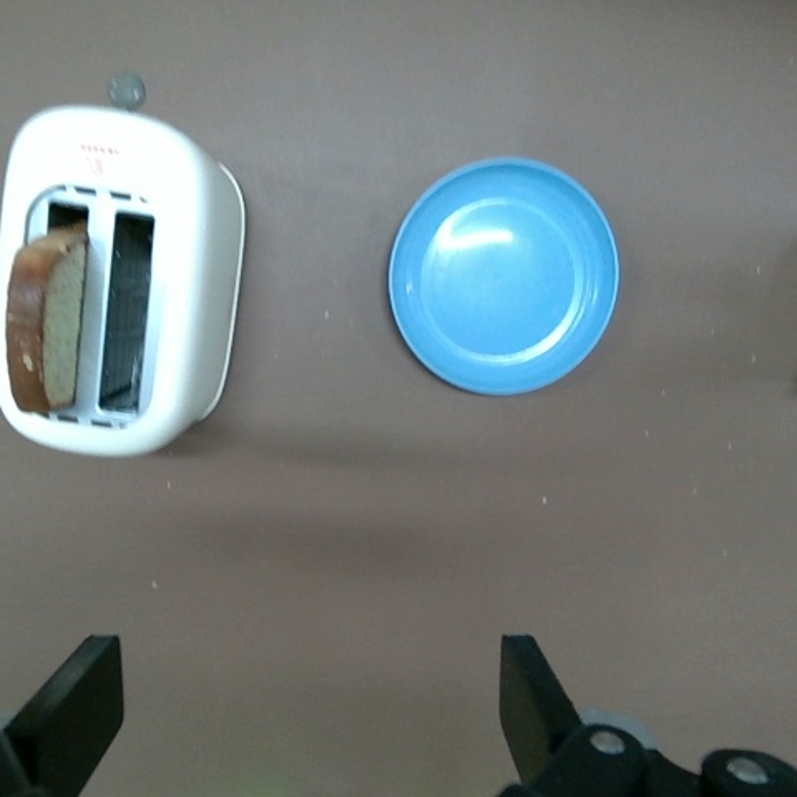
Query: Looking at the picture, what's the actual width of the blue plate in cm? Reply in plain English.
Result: Just about 19.7 cm.
